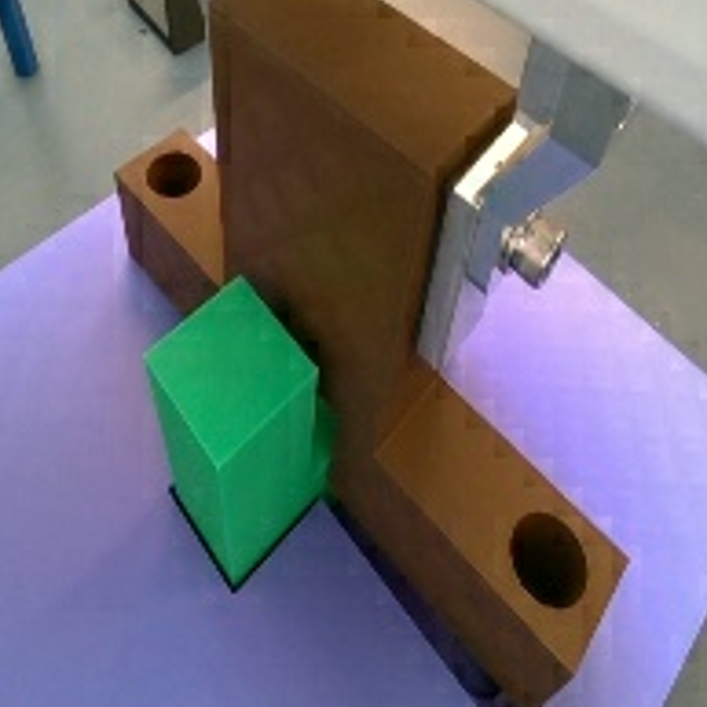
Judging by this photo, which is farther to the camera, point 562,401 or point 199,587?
point 562,401

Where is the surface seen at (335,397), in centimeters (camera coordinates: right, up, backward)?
(-0.5, -0.9, -16.3)

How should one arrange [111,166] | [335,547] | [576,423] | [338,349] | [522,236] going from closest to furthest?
[522,236], [338,349], [335,547], [576,423], [111,166]

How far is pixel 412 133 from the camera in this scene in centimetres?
11.1

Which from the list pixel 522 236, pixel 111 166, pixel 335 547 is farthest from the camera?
pixel 111 166

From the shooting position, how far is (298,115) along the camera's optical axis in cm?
12.4

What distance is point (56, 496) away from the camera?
171 millimetres

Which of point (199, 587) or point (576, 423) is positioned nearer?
point (199, 587)

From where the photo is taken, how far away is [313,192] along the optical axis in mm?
131

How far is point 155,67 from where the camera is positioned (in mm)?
357

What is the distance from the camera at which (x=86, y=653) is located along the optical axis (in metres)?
0.153

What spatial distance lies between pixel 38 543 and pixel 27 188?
0.638 ft

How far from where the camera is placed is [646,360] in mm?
220

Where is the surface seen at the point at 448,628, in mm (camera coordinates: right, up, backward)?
(28, -60, -171)

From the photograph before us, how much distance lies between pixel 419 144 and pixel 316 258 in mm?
39

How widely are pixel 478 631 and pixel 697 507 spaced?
0.287 ft

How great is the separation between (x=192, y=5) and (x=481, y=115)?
298 mm

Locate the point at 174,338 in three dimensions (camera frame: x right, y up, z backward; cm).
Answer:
(-4.3, 0.3, -13.6)

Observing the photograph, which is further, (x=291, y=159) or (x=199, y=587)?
(x=199, y=587)

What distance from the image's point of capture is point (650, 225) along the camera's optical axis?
33.2 cm

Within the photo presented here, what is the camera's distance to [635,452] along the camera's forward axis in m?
0.202

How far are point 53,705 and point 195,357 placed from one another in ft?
0.270

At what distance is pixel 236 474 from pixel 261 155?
0.190ft
